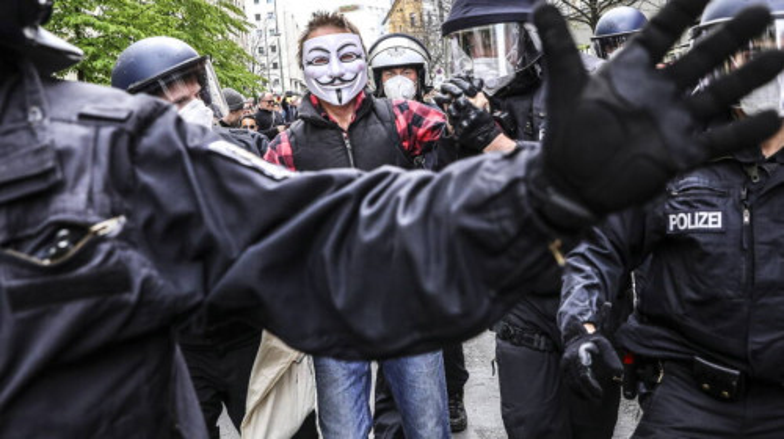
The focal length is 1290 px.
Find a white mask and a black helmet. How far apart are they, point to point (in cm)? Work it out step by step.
White mask: pixel (334, 66), depth ≈ 337.7 cm
Black helmet: pixel (165, 69), depth ≈ 326.4 cm
Gap in the image plane ≈ 42.5 cm
Depth gap = 337.7 - 326.4 = 11.3 cm
Straight-line distance = √(gap in the image plane² + depth gap²) = √(42.5² + 11.3²) = 44.0 cm
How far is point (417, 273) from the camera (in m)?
1.90
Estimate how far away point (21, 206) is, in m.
1.92
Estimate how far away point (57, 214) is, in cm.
192.4
